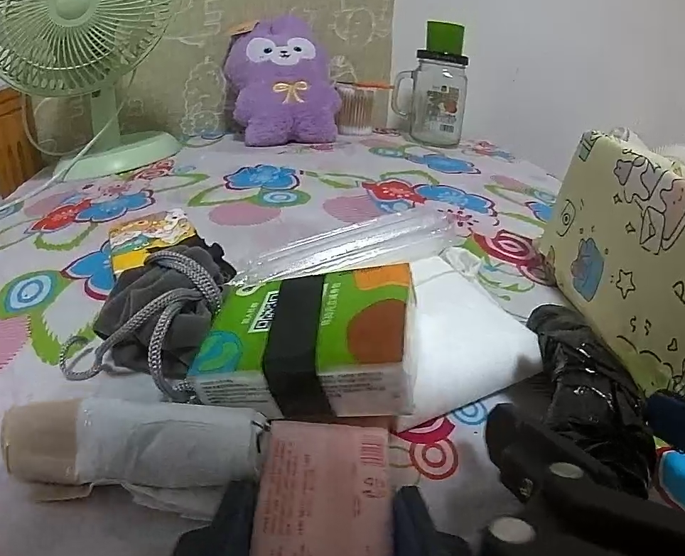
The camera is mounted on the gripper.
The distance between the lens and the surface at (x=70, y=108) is 0.56 metres.
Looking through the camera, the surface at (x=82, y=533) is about 0.10 metres away.
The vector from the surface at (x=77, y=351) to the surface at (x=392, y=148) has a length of 0.48 metres.
